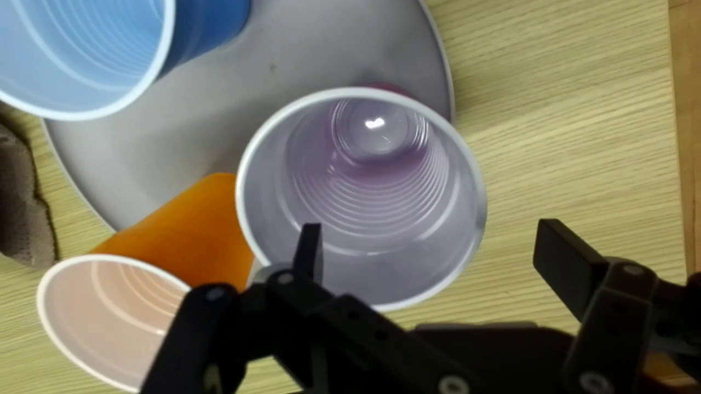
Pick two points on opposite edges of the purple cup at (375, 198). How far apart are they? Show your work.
Real size ≈ 9.5 cm
Edges: (238, 168), (485, 223)
Apparent size = sqrt((485 - 238)^2 + (223 - 168)^2) = 253 px
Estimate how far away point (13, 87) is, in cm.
14.5
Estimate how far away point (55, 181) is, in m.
0.302
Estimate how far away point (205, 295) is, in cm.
10.5
